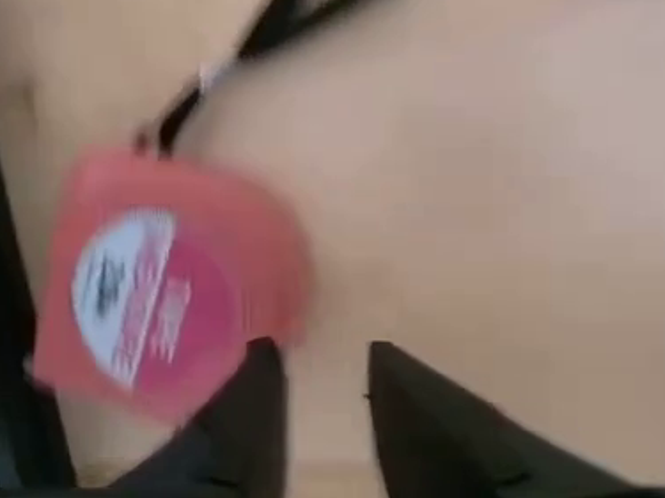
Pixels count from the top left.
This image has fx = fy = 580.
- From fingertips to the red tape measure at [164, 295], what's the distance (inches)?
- 1.4 in
